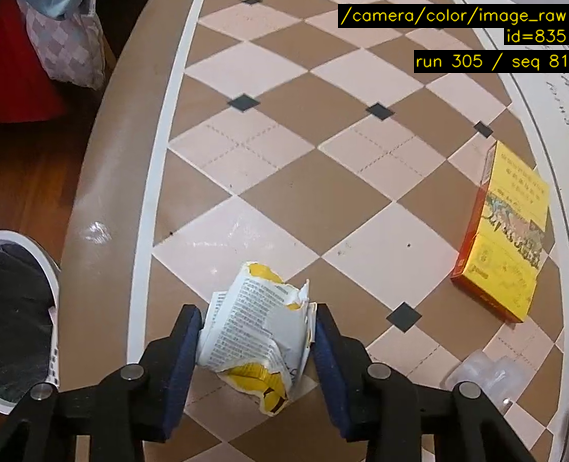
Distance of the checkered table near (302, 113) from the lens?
By my estimate, the checkered table near (302, 113) is 17.3 centimeters from the camera.
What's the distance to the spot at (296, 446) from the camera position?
Looking through the camera, the spot at (296, 446) is about 12.0 centimeters away.
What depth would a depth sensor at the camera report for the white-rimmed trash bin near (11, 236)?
The z-distance from the camera to the white-rimmed trash bin near (11, 236) is 28.8 centimeters.
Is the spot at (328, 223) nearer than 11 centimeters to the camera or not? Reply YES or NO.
NO
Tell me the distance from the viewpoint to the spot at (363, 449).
The camera depth at the spot at (363, 449) is 12.1 centimeters.
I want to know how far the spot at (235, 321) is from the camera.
Measured from the camera, the spot at (235, 321) is 10.7 centimeters away.
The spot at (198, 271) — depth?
The camera sees the spot at (198, 271) at a depth of 14.2 centimeters.
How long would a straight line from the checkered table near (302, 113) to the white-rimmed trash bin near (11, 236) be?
In the real scene, the checkered table near (302, 113) and the white-rimmed trash bin near (11, 236) are separated by 38.5 centimeters, point to point.
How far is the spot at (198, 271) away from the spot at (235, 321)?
The 3D distance between the spot at (198, 271) and the spot at (235, 321) comes to 4.4 centimeters.
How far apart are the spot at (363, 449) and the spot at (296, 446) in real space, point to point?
The distance separating the spot at (363, 449) and the spot at (296, 446) is roughly 3.4 centimeters.
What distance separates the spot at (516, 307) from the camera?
The spot at (516, 307) sits 13.4 centimeters from the camera.
